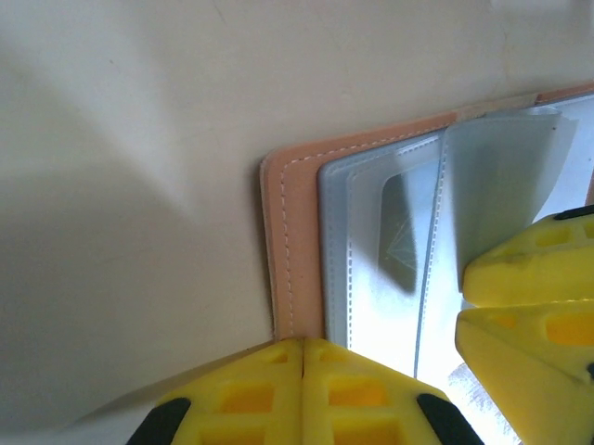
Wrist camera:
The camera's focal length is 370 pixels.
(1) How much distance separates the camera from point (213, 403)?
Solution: ~6.3 cm.
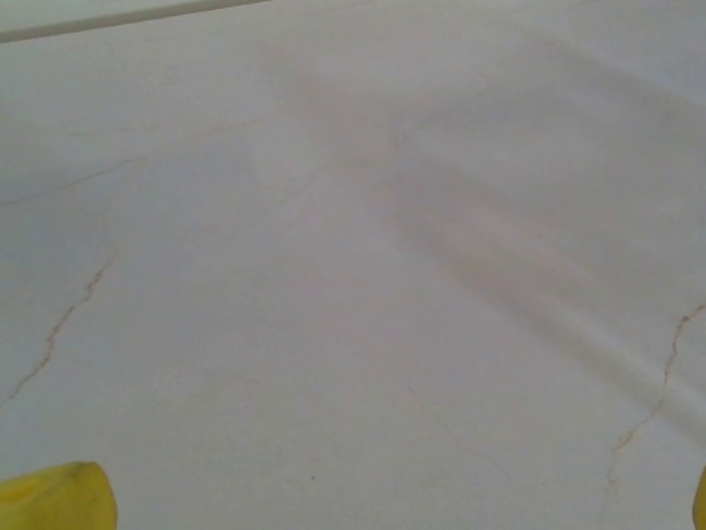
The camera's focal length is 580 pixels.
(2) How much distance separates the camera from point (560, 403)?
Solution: ~16.6 cm.
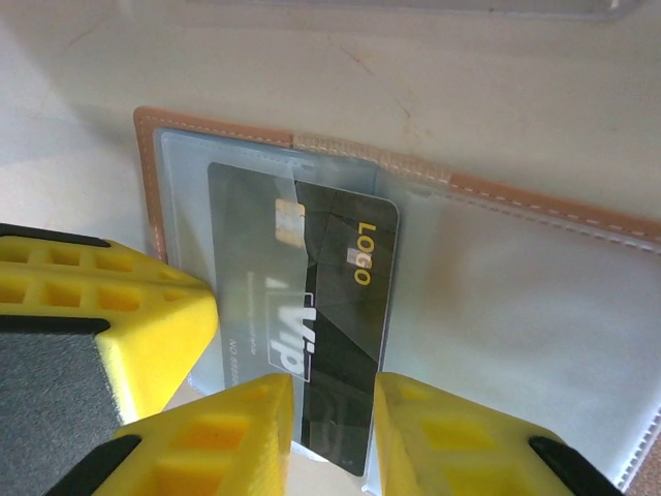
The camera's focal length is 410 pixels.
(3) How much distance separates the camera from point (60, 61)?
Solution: ~14.7 cm.
